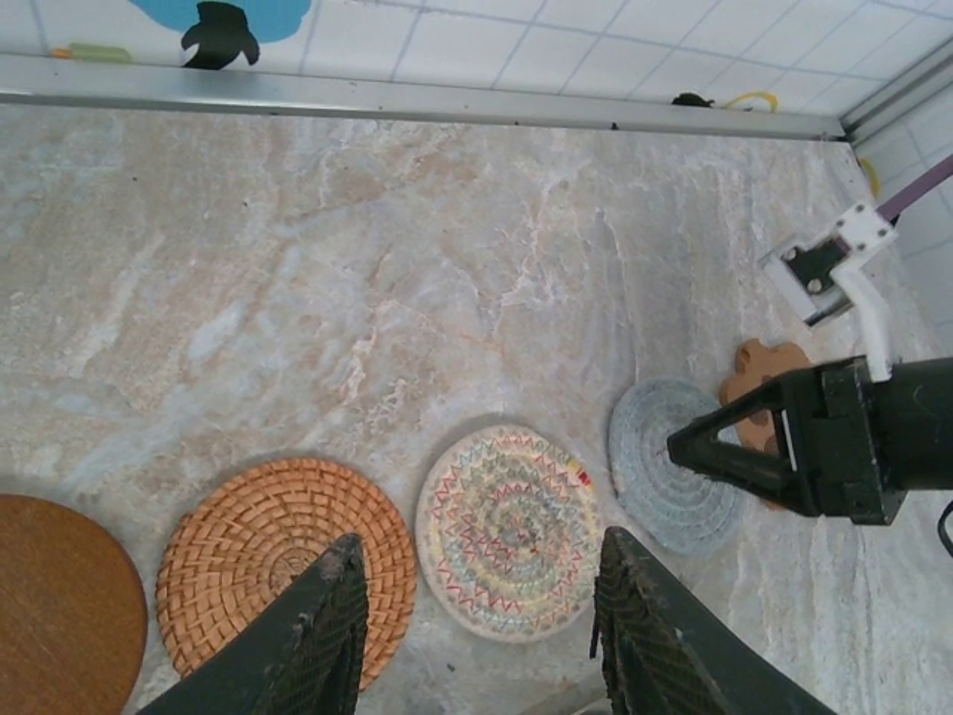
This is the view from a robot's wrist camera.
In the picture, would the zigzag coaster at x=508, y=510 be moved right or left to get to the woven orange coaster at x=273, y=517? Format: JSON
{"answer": "left"}
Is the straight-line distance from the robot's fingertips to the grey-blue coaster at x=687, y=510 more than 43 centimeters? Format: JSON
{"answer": false}
